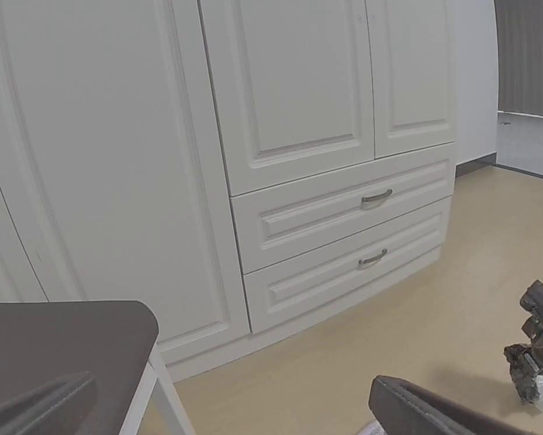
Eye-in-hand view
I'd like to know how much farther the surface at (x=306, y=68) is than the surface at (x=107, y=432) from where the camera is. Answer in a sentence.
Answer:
It's 42.1 centimetres deeper.
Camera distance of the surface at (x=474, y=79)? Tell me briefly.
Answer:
Approximately 180.3 centimetres.
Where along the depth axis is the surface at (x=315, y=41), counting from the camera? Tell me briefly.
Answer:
Roughly 58.4 centimetres from the viewpoint.
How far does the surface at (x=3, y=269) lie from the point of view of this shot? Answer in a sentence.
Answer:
It's about 41.2 centimetres away.
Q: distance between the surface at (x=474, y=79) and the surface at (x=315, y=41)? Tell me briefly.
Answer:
Straight line: 188.5 centimetres.
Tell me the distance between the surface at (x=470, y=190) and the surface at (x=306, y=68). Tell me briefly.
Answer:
Straight line: 166.6 centimetres.
